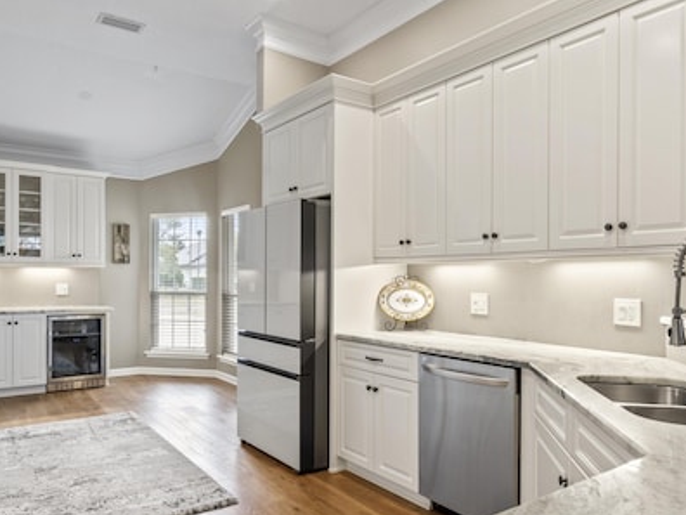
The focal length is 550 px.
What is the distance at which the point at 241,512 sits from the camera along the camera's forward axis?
114 inches

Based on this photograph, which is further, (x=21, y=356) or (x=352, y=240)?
(x=21, y=356)

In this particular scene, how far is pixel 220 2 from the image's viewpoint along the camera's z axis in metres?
3.85

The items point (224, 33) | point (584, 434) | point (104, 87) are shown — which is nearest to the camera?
point (584, 434)

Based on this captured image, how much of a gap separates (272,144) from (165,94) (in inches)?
86.9

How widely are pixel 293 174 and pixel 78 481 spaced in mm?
2399

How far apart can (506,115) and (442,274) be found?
115 centimetres

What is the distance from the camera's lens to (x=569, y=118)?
2.57m

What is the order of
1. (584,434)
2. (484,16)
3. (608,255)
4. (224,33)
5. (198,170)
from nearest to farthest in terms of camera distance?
(584,434) → (608,255) → (484,16) → (224,33) → (198,170)

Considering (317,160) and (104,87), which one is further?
(104,87)

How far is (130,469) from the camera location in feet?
11.4

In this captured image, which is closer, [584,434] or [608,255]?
[584,434]

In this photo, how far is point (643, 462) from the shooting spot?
1122 millimetres

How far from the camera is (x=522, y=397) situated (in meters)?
2.42

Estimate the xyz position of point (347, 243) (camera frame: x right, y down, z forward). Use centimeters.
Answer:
(2, -8, 355)

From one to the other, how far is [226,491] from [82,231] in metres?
4.40

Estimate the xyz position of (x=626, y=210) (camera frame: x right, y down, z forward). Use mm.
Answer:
(1167, -189, 2338)

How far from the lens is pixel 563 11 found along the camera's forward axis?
2.56m

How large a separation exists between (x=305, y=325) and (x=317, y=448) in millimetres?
803

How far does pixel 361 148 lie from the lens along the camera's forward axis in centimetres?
364

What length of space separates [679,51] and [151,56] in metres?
3.93

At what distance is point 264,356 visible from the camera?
3.82 metres

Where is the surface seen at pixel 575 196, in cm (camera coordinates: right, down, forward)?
(104, -27, 253)
